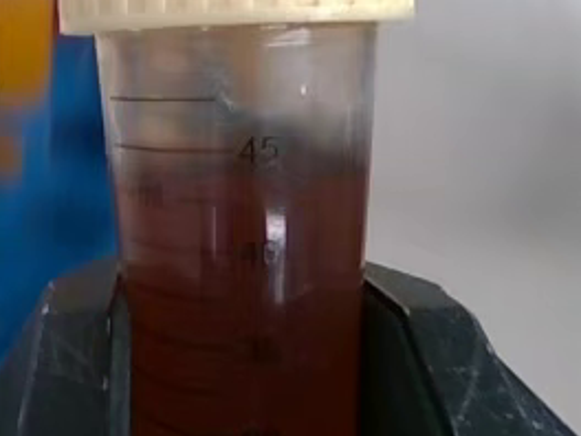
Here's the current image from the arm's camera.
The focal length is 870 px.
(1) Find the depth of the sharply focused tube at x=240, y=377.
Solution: around 81 millimetres
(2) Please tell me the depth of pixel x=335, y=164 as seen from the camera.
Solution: around 79 millimetres
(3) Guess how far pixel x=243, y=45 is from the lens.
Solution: around 74 millimetres
